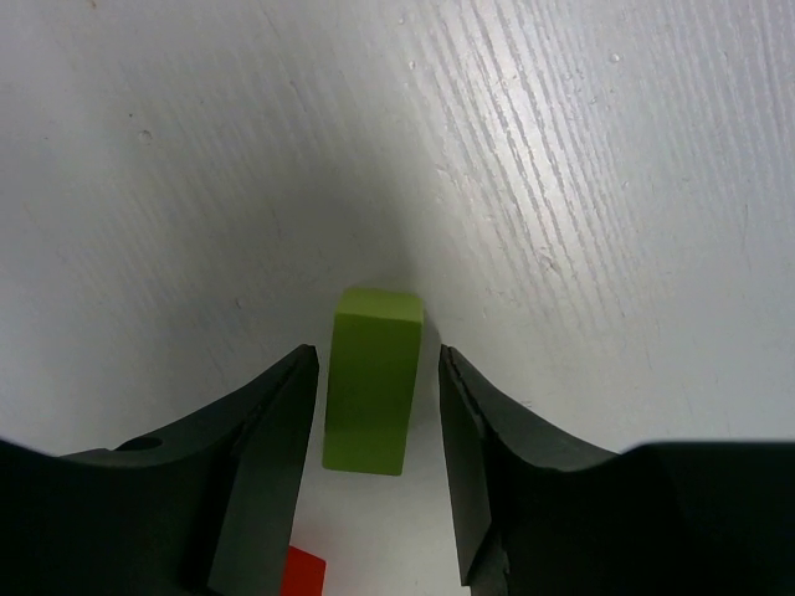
Input: Estimate the camera's range to the lime-green bottom block. I need it in meters.
Output: Approximately 0.136 m.
Input: Check whether the width of the lime-green bottom block is under 0.061 m.
Output: Yes
Input: The lime-green bottom block — real length? I need it in meters.
Output: Looks like 0.056 m.
